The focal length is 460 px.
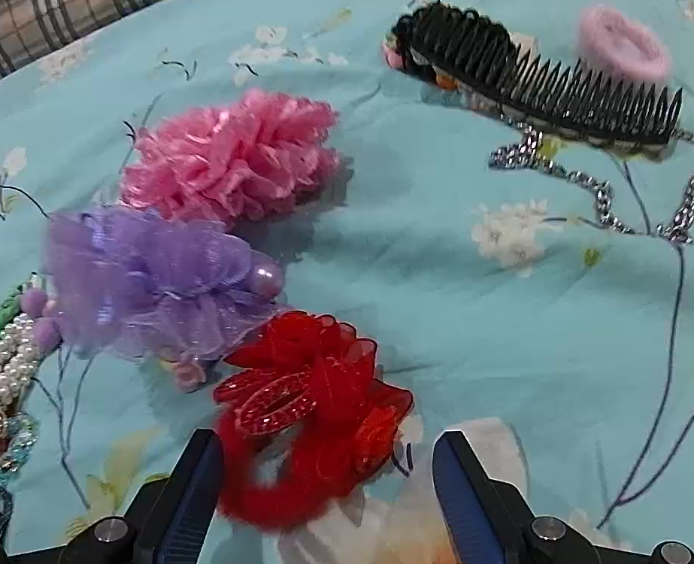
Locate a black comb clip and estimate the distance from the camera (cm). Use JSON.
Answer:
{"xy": [541, 83], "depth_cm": 19.1}

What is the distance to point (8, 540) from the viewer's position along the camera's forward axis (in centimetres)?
14.2

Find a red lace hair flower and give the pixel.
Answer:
(316, 421)

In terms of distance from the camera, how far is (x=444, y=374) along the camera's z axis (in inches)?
5.26

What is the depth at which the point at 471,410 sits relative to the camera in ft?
0.413

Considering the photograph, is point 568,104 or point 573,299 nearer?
point 573,299

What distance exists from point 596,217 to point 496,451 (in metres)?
0.095

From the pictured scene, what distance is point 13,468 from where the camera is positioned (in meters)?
0.164

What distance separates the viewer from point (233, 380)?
0.116m

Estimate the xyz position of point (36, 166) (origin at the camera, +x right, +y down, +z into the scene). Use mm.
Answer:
(-231, -92, 286)

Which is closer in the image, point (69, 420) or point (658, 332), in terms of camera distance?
point (658, 332)

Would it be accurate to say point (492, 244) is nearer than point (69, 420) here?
Yes

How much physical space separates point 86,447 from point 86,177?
18.0cm

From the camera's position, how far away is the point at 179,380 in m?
0.155

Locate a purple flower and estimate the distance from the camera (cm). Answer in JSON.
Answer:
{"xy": [158, 278], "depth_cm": 11.0}

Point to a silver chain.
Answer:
(692, 188)

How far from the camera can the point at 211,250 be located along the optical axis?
0.117 m

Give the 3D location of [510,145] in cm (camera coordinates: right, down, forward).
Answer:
(6.9, -5.8, 18.2)

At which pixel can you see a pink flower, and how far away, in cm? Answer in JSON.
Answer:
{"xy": [233, 158], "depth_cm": 14.8}

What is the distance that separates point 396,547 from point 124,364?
0.129 meters

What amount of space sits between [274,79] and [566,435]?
0.725ft

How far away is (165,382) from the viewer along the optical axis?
0.160 meters

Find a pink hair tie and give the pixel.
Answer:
[624, 41]
